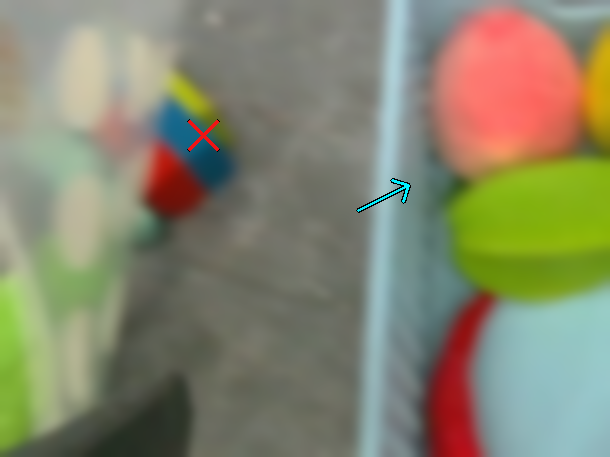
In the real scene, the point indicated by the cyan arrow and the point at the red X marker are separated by 11.9 cm, point to point.
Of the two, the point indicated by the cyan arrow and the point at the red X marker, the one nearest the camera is the point indicated by the cyan arrow.
